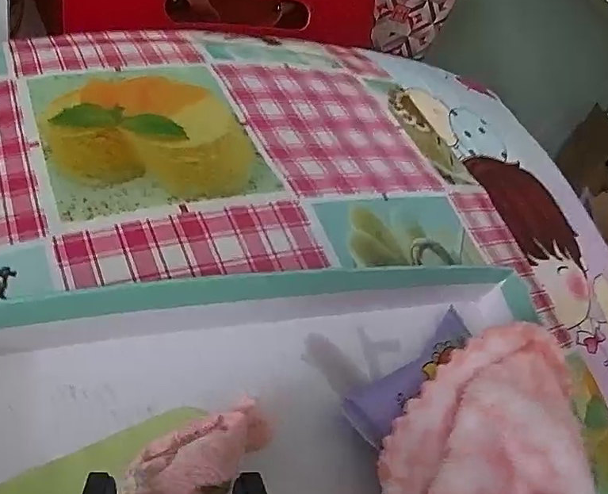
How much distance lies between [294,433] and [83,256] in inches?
4.31

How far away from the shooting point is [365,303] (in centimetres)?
21.5

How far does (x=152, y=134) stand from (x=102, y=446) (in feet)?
0.535

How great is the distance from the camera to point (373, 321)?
0.717 ft

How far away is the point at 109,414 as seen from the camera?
0.147m

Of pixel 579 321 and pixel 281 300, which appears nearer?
pixel 281 300

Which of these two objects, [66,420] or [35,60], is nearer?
[66,420]

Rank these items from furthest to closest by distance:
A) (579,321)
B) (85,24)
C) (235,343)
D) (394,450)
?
(85,24) > (579,321) > (235,343) > (394,450)

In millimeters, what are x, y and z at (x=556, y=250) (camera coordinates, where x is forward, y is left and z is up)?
(343, -197, 9)

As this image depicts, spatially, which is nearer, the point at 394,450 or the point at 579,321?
the point at 394,450

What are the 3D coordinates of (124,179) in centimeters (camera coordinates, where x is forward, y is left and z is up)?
(21.6, 8.2, 3.4)

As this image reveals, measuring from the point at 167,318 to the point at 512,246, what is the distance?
0.827ft

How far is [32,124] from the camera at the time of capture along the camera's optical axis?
0.218 meters

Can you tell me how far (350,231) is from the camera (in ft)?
0.836

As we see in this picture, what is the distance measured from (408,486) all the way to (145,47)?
11.52 inches

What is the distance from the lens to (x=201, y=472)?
12.0 cm

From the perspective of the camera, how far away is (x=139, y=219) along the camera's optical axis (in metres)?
0.205

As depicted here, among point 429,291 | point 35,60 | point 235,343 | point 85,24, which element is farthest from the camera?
point 85,24

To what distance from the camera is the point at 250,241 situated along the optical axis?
0.222 m

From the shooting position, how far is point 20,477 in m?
0.120

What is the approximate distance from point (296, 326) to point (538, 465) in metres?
0.112

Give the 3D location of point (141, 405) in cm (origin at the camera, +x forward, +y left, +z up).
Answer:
(15.3, 5.5, -5.4)

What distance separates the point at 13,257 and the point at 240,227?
102 millimetres
